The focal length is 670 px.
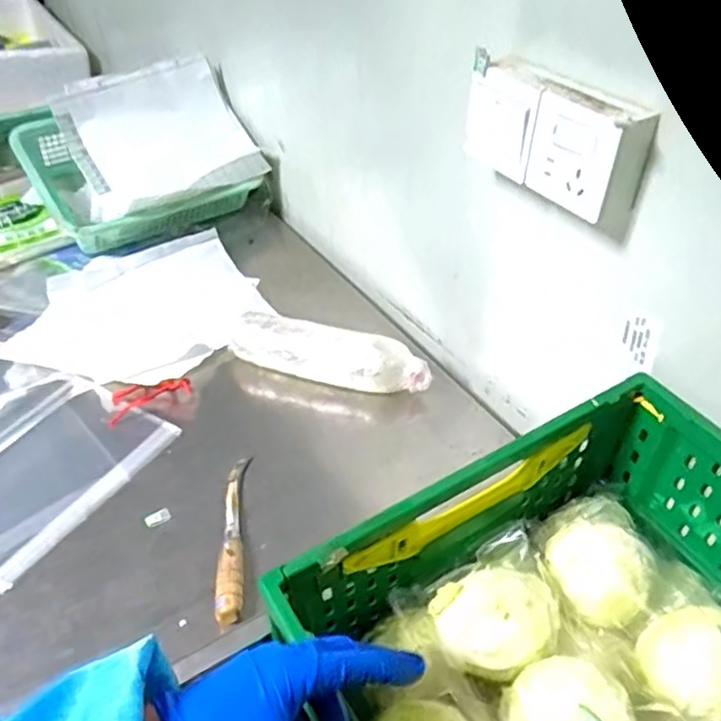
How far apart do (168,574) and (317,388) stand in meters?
0.304

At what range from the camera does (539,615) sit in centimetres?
51.7

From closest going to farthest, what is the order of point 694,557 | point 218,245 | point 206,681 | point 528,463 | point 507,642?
point 206,681 → point 507,642 → point 528,463 → point 694,557 → point 218,245

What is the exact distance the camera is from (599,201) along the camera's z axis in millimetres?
563

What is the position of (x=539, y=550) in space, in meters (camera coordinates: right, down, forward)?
(0.163, 0.173, 0.606)

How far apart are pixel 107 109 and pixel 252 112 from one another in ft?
0.822

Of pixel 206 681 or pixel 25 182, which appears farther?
pixel 25 182

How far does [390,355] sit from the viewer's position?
805 mm

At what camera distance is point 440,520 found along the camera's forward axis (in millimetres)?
569

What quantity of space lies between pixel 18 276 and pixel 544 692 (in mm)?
927

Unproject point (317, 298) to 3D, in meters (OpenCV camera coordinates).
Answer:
(-0.067, -0.096, 1.035)

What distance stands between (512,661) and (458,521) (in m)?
0.121

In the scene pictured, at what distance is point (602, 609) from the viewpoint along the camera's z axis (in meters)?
0.555

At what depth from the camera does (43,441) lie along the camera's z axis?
0.783 meters

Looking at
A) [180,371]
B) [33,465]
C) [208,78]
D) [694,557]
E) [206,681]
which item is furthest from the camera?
[208,78]

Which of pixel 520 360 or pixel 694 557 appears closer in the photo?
pixel 694 557

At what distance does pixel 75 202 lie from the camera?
1071 millimetres

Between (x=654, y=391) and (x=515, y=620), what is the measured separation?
0.251 meters

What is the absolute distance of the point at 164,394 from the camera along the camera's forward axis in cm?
84.6

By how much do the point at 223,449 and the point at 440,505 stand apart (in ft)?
1.054

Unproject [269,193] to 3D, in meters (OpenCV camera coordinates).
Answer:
(-0.158, -0.290, 1.163)

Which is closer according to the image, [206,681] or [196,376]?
[206,681]

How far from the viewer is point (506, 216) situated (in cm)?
83.0
